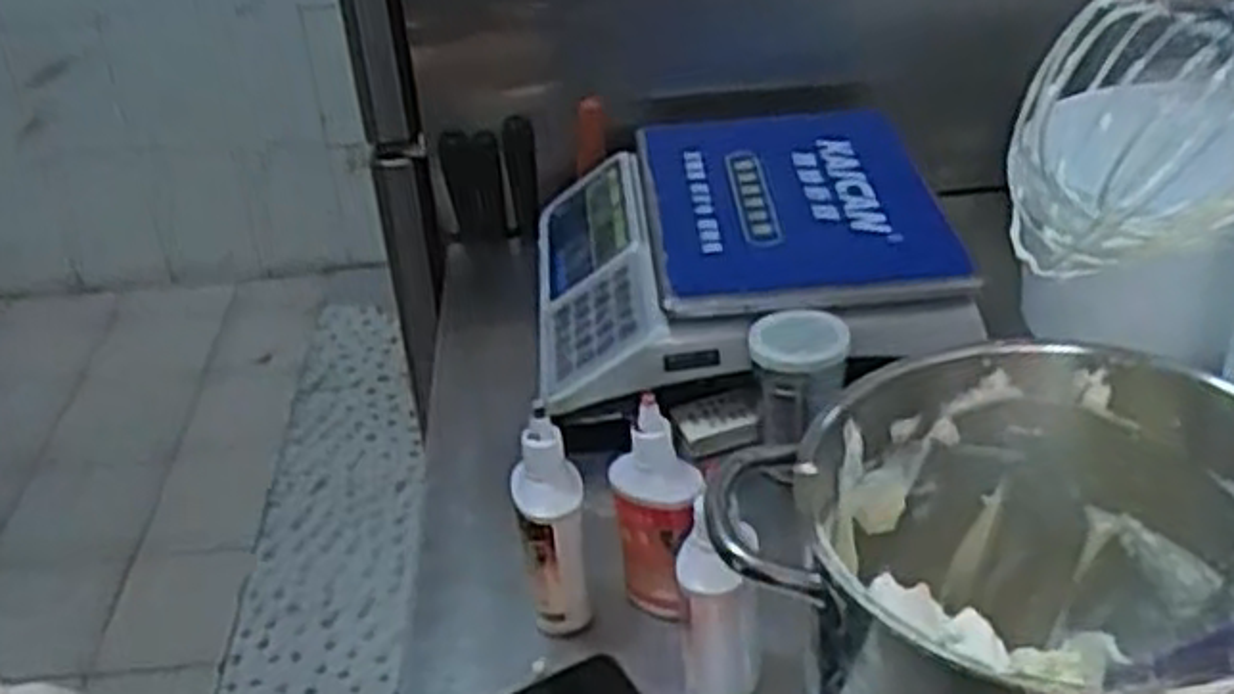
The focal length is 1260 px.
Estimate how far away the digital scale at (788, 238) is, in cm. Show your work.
Edges: (538, 354), (982, 280)
Physical size ~ 36.3 cm
Size in pixels = sqrt((982 - 538)**2 + (354 - 280)**2) = 450 px
Distance from the camera = focal length * physical size / size in pixels = 1260 * 36.3 / 450 = 101.6 cm
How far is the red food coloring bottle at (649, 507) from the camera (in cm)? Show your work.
Edges: (658, 403), (629, 598)
Physical size ~ 12.0 cm
Size in pixels = sqrt((658 - 629)**2 + (598 - 403)**2) = 197 px
Distance from the camera = focal length * physical size / size in pixels = 1260 * 12.0 / 197 = 76.8 cm
